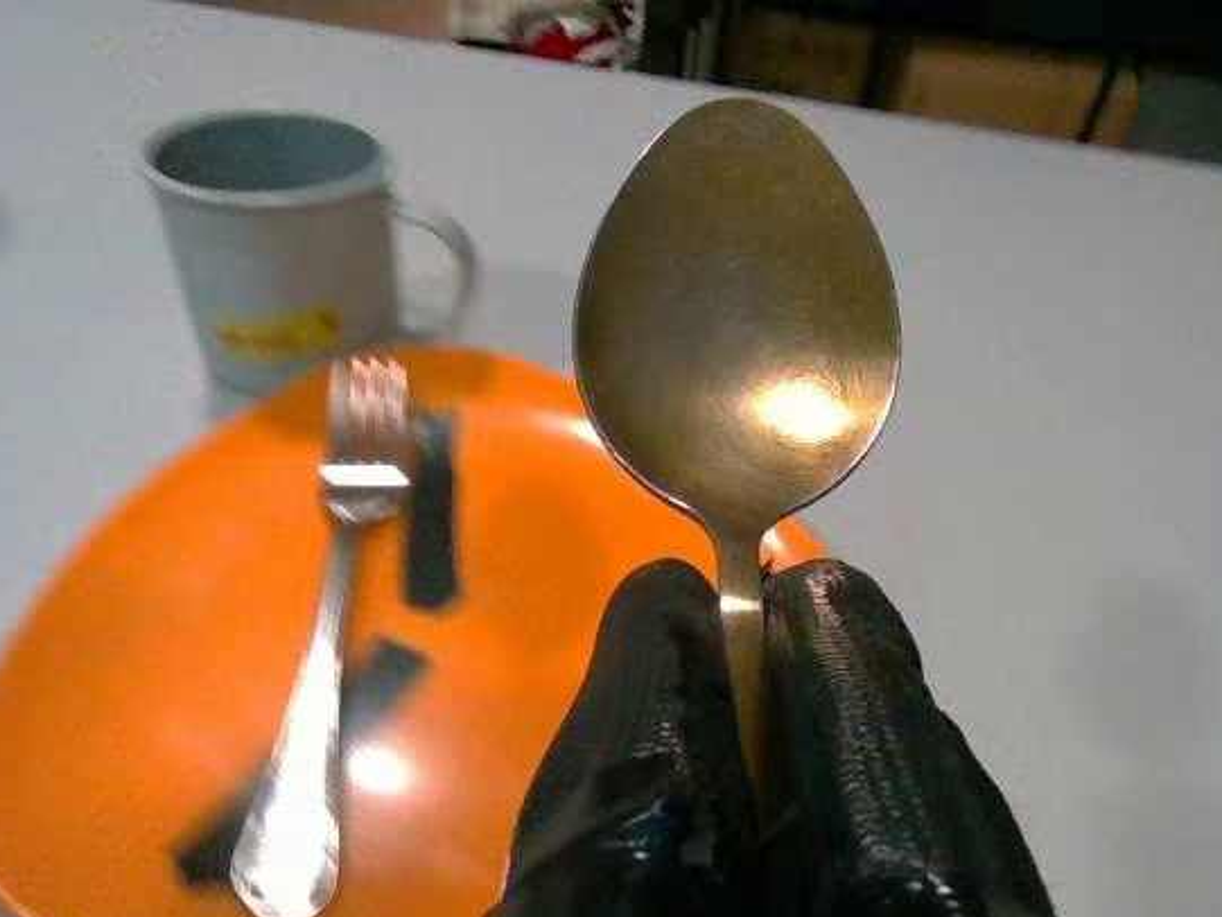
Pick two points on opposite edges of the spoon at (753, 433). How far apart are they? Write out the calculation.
True size: about 3.9 cm
Edge pixels: (643, 483), (900, 367)
Apparent size = sqrt((900 - 643)^2 + (483 - 367)^2) = 282 px
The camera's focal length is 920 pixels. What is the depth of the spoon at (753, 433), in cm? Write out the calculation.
Depth = focal length * true size / apparent size = 920 * 3.9 / 282 = 12.7 cm
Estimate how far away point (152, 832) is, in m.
0.21
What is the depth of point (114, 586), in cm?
25.6
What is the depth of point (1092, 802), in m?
0.25
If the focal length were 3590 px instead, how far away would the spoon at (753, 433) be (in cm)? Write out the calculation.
Depth = focal length * true size / apparent size = 3590 * 3.9 / 282 = 49.6 cm
